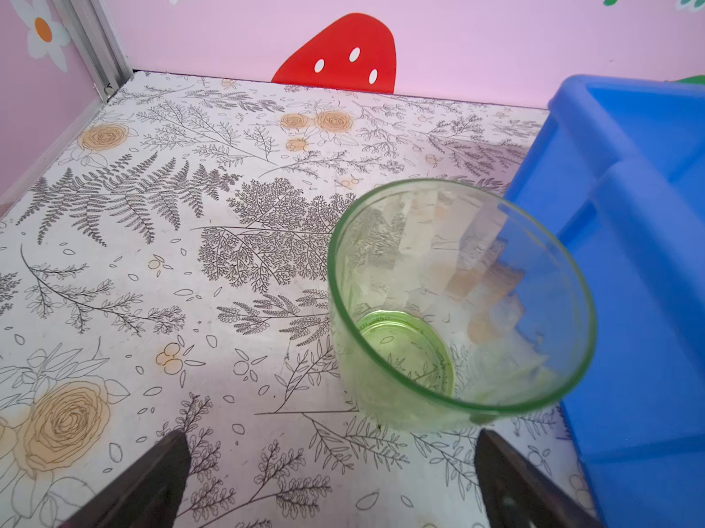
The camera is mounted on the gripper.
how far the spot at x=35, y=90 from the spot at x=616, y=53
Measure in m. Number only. 0.63
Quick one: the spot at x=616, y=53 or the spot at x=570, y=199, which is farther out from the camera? spot at x=616, y=53
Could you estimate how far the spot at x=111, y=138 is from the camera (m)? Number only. 0.26
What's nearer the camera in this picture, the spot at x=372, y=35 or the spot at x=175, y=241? spot at x=175, y=241
